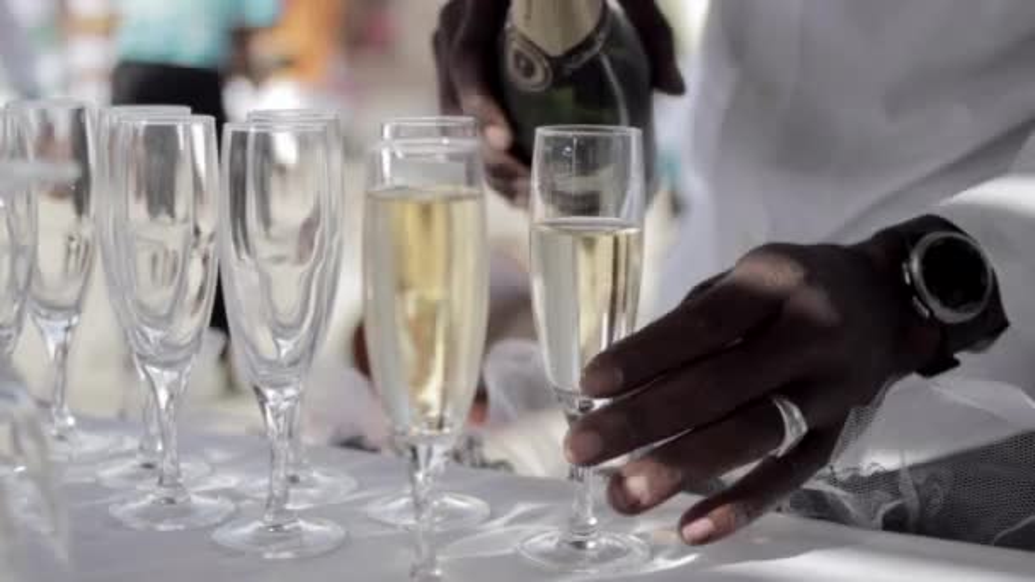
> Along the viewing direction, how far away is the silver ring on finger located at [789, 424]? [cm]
The estimated depth of the silver ring on finger located at [789, 424] from the camera is 91.0 centimeters.
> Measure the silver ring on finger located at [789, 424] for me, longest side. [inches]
Along its longest axis, the silver ring on finger located at [789, 424] measures 0.9 inches.
